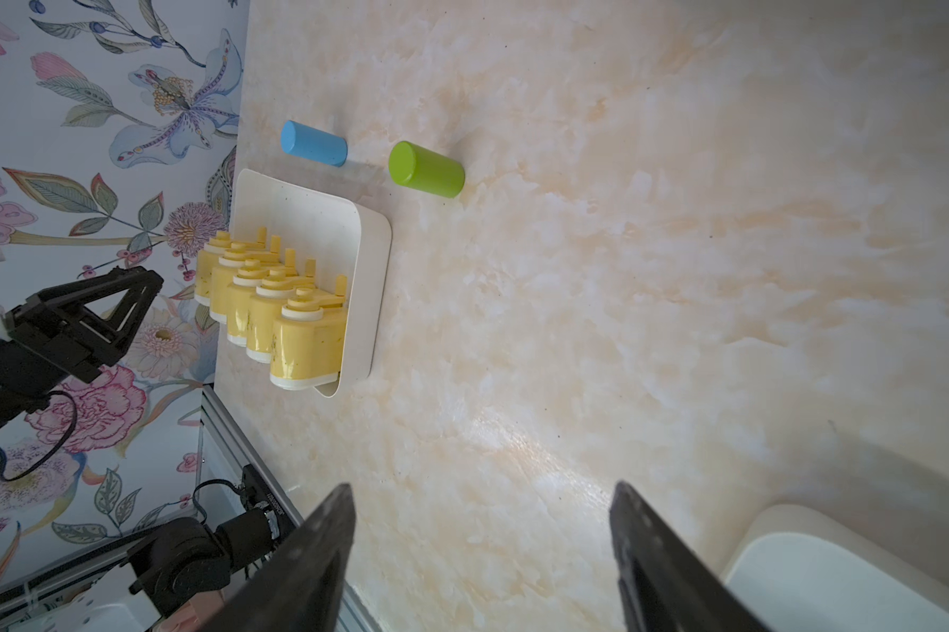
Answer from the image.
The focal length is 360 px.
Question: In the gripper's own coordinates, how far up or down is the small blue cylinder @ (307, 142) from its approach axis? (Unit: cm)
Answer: Up by 6.6 centimetres.

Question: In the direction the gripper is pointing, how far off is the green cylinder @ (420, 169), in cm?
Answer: Approximately 20.8 centimetres.

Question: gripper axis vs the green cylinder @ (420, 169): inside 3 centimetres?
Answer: No.

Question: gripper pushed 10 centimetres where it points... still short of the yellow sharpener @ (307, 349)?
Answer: Yes.

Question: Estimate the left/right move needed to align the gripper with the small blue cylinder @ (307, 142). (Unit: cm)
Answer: Left by 17.6 centimetres.

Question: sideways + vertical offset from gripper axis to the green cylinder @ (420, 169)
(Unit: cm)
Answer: Left by 4.6 centimetres, then up by 5.6 centimetres.

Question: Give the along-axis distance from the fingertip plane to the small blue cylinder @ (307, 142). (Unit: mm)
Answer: Approximately 319 millimetres.

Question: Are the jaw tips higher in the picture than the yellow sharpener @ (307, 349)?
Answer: No.

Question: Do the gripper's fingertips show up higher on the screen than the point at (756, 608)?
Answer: Yes.

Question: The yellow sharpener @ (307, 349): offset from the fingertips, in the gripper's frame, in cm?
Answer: Left by 16.5 centimetres, then down by 9.4 centimetres, then forward by 21.8 centimetres.

